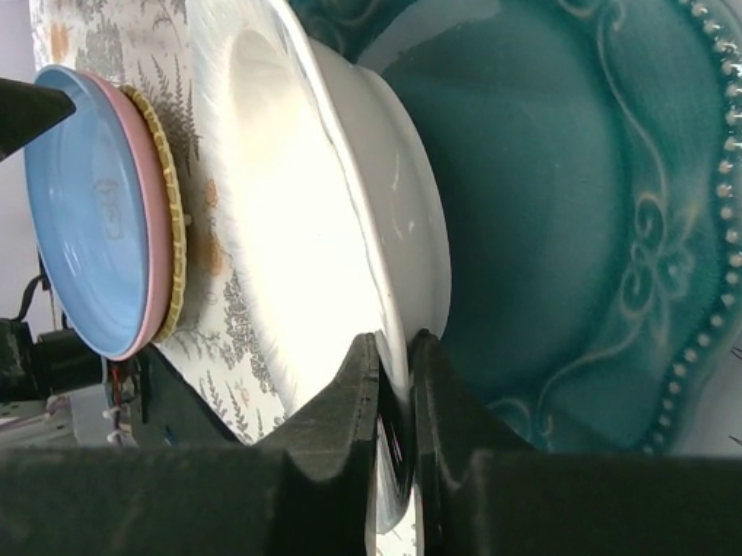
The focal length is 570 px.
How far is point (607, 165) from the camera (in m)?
0.146
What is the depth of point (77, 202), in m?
0.440
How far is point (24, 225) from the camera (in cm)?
76.6
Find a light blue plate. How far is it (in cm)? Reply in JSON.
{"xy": [86, 200], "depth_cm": 43.1}
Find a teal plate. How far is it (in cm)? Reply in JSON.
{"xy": [569, 66], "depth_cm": 14.9}
